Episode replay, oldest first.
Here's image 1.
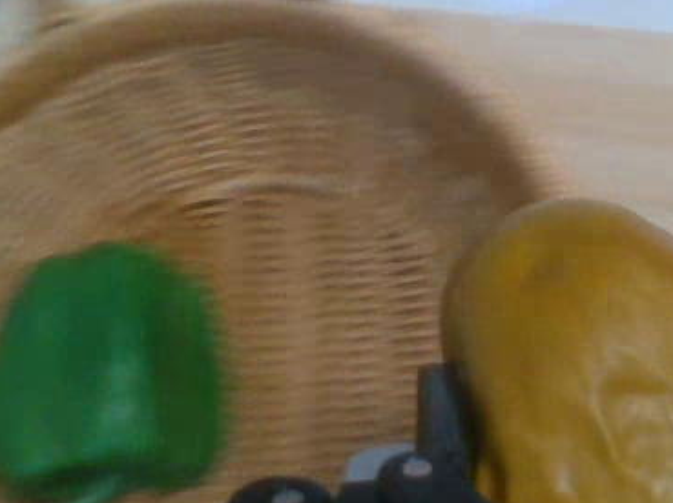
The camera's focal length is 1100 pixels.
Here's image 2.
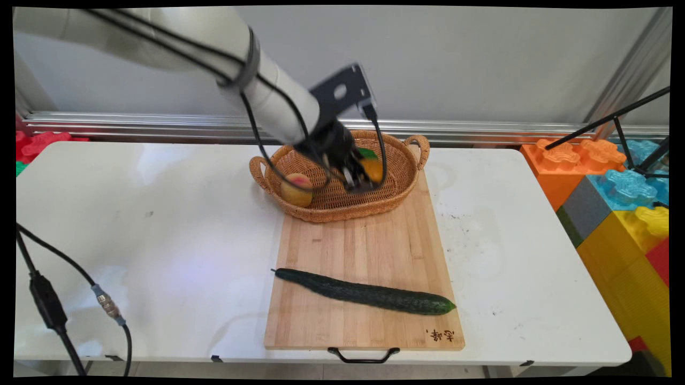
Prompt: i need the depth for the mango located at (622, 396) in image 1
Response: 0.151 meters

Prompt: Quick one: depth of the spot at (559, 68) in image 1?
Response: 0.405 meters

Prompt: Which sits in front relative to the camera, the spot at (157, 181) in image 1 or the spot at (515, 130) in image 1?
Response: the spot at (515, 130) in image 1

